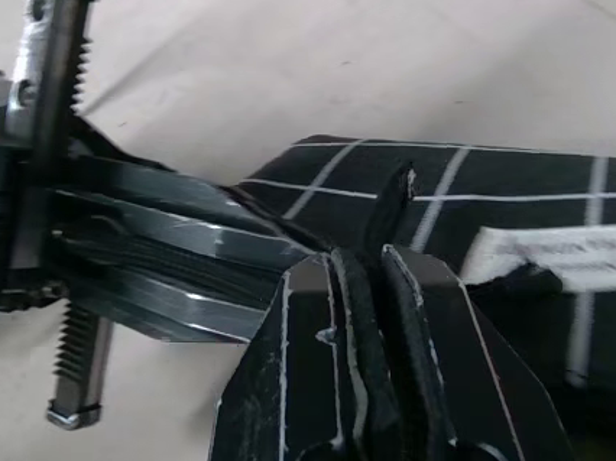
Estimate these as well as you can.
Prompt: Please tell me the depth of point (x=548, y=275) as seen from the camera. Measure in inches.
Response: 5.0in

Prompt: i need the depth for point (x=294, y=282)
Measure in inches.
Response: 3.1in

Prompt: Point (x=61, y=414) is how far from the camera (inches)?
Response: 6.1in

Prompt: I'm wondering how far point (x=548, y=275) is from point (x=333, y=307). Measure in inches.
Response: 2.9in

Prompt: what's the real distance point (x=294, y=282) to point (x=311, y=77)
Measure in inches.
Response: 7.0in

